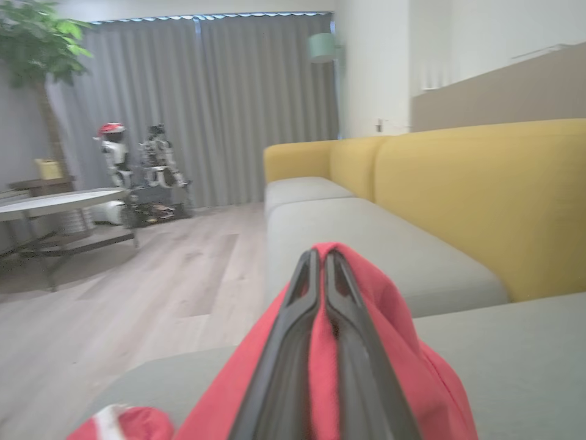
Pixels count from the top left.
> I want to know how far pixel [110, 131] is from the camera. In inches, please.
about 128.5 in
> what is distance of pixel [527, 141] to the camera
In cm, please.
about 63.3 cm
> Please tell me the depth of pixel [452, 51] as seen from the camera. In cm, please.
about 172.4 cm
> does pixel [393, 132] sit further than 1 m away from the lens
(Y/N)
Y
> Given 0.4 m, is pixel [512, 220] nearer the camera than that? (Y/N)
N
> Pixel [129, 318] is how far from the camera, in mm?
about 1323 mm
